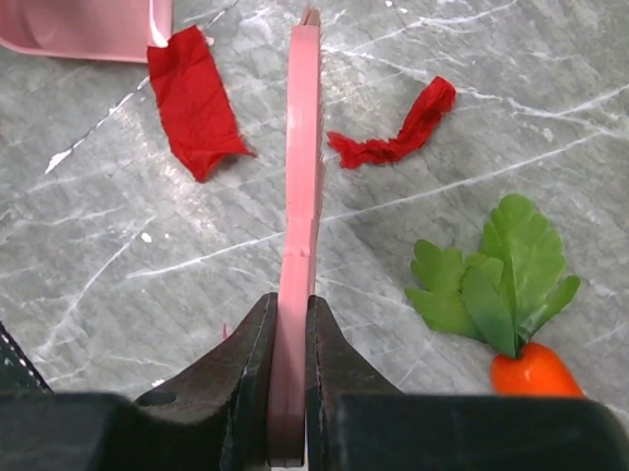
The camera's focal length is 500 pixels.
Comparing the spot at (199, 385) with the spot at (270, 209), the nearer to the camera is the spot at (199, 385).
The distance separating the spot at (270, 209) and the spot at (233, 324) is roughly 8.4 centimetres.
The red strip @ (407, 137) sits 31.5 centimetres from the camera.
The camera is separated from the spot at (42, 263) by 36.1 centimetres.
